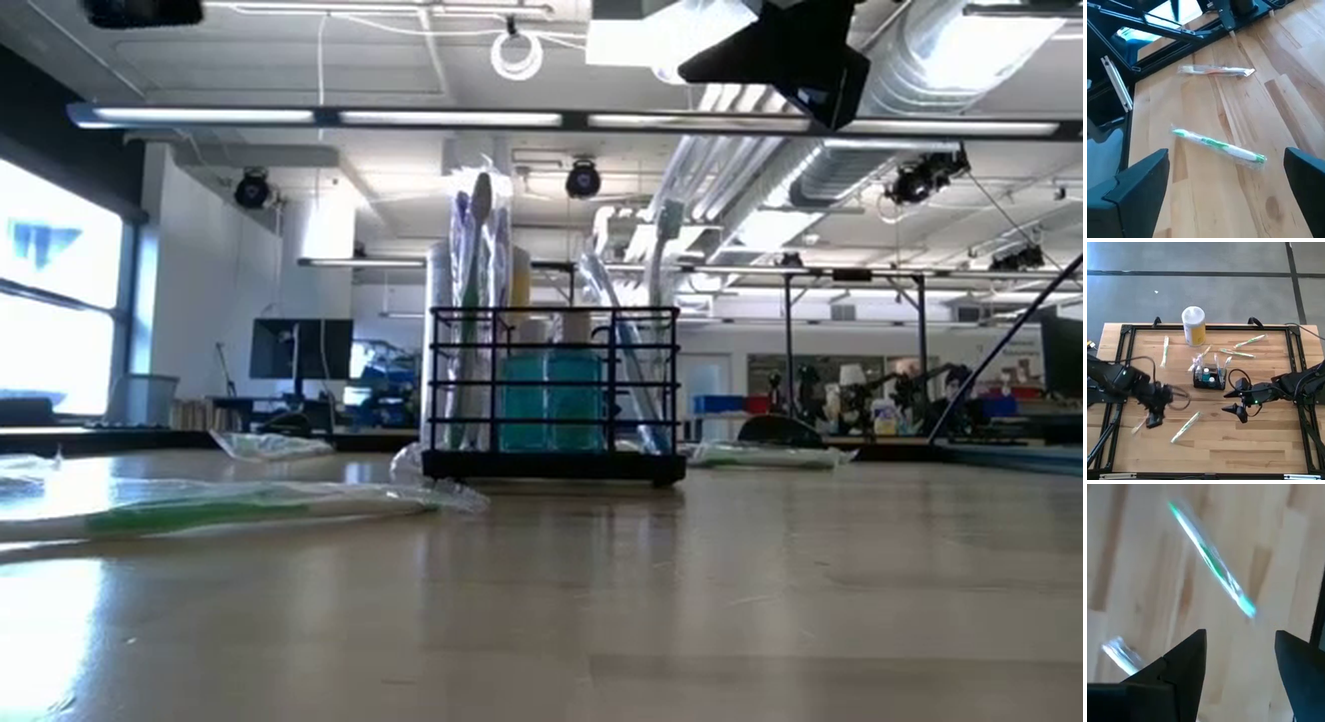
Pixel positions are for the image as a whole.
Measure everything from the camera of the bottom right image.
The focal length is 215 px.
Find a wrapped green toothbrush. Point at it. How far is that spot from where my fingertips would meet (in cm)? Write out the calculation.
Where the fingertips would meet: at (1240, 642), depth ≈ 11.0 cm
Wrapped green toothbrush: at (1213, 558), depth ≈ 29.6 cm
Ahead = object depth - fingertip depth = 29.6 - 11.0 = 18.6 cm
Right of the fingertips ≈ -2.0 cm
Down from the fingertips ≈ -8.4 cm
Distance = √(ahead² + right² + down²) = √(18.6² + (-2.0)² + (-8.4)²) = 20.5 cm
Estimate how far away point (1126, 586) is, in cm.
27.1
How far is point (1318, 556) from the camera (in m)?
0.35
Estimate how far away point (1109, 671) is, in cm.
27.4
